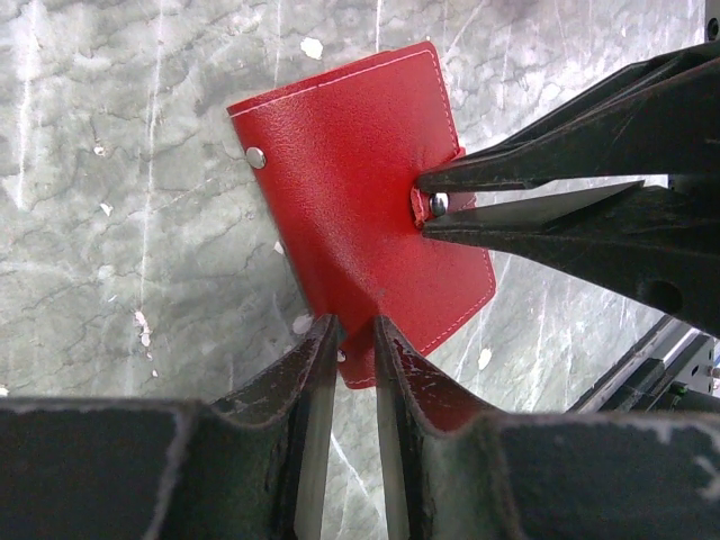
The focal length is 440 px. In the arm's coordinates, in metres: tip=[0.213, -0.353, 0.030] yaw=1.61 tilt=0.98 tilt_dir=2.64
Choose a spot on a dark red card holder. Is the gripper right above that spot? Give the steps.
Dark red card holder: pixel (345, 137)
Spot straight below the gripper: (355, 326)
Error right in the image ≈ -0.007 m
Error up in the image ≈ 0.062 m
Image right, in the arm's axes = (cos(yaw), sin(yaw)) = (cos(1.61), sin(1.61)) = (-0.039, 0.999)
Image up, in the arm's axes = (-sin(yaw), cos(yaw)) = (-0.999, -0.039)
Move = error right × image right + error up × image up = -0.007 × (-0.039, 0.999) + 0.062 × (-0.999, -0.039) = (-0.062, -0.009) m
Goal = tip + move = (0.213, -0.353) + (-0.062, -0.009) = (0.151, -0.362) m
Length of the move = √((-0.062)² + (-0.009)²) = 0.063 m
Lined up (within 0.02 m)? 0.063 ≥ 0.02, so no
